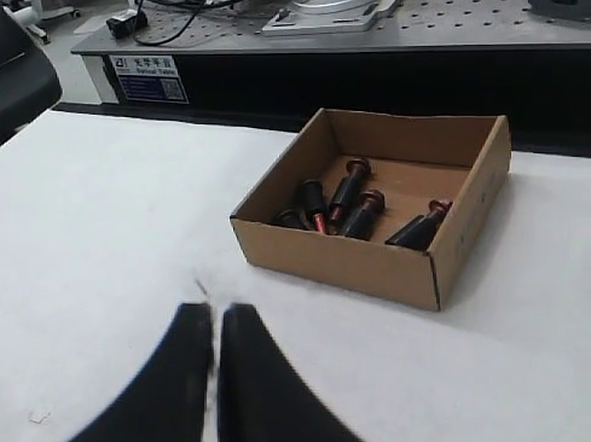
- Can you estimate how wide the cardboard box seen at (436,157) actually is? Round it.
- 16 cm
